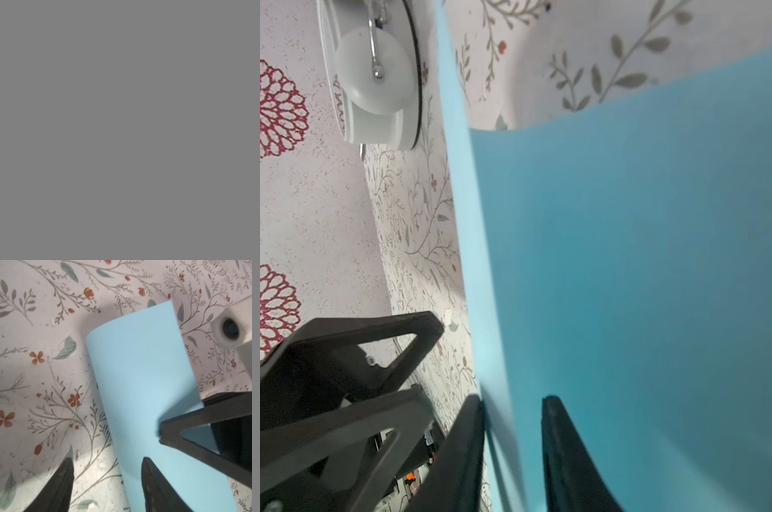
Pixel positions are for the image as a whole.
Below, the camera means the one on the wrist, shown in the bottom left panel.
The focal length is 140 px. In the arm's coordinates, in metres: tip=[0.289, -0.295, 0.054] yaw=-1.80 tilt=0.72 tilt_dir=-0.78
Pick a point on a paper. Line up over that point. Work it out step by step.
Paper: at (140, 369)
Where the gripper would land: (85, 446)
Offset right in the picture ≈ 0.034 m
Offset up in the picture ≈ 0.065 m
Picture right, in the arm's axes = (cos(yaw), sin(yaw)) = (cos(-1.80), sin(-1.80)) = (-0.227, -0.974)
Picture up, in the arm's axes = (-sin(yaw), cos(yaw)) = (0.974, -0.227)
Move = offset right × picture right + offset up × picture up = 0.034 × (-0.227, -0.974) + 0.065 × (0.974, -0.227) = (0.056, -0.048) m
Target = tip + move = (0.289, -0.295) + (0.056, -0.048) = (0.345, -0.343) m
Length of the move = √(0.056² + (-0.048)²) = 0.074 m
Lined up before the move (within 0.02 m)? 0.074 ≥ 0.02, so no
